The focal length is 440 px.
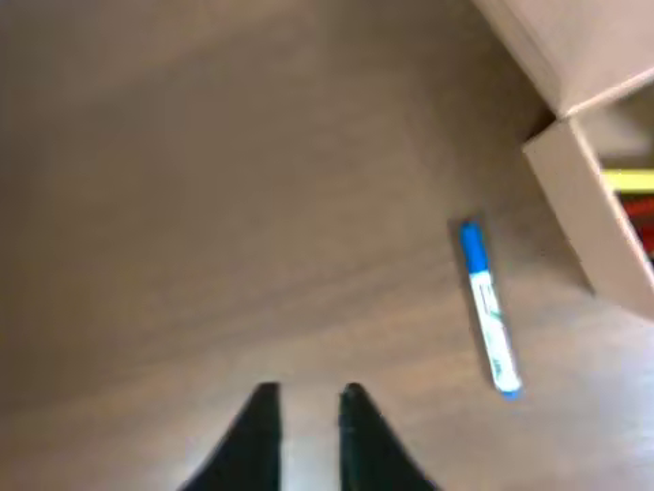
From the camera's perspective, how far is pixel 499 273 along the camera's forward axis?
14.12 inches

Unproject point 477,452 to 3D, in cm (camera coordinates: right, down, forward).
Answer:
(12.6, 17.2, 36.9)

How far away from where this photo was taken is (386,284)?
1.235ft

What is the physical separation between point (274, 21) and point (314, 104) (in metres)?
0.08

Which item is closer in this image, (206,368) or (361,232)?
(361,232)

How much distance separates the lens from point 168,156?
0.41 m

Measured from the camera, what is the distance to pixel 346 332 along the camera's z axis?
15.15 inches

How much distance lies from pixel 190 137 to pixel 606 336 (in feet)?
1.27

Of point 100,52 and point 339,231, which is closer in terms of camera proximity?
point 339,231

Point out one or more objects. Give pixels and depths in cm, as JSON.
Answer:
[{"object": "blue marker", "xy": [488, 307], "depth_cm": 34.9}]

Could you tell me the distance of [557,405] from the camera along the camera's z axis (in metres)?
0.36

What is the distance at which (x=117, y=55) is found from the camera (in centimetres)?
41.4

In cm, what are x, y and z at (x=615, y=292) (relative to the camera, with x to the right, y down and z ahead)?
(20.4, 3.3, 31.6)

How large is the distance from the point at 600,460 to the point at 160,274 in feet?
1.33

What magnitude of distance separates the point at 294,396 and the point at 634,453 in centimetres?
27.5

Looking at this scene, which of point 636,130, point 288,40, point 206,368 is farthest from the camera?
point 206,368

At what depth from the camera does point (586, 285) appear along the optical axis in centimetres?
34.8

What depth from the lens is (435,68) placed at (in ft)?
1.18
